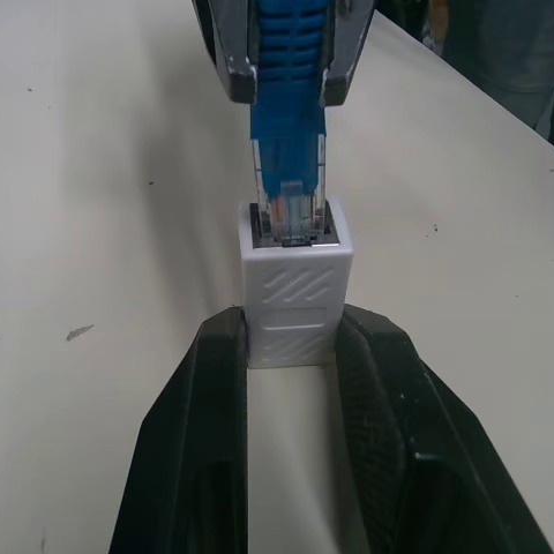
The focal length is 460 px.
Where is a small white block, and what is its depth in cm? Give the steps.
Position in the image: (294, 287)
Opposite edges: (243, 286), (347, 279)
Apparent size = √((347 − 243)² + (286 − 279)²) = 104 px
True size ≈ 2.0 cm
Distance = focal length × true size ÷ apparent size = 460 × 2.0 ÷ 104 = 8.8 cm
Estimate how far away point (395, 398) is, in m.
0.065
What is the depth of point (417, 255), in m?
0.130
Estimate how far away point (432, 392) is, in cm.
6.6
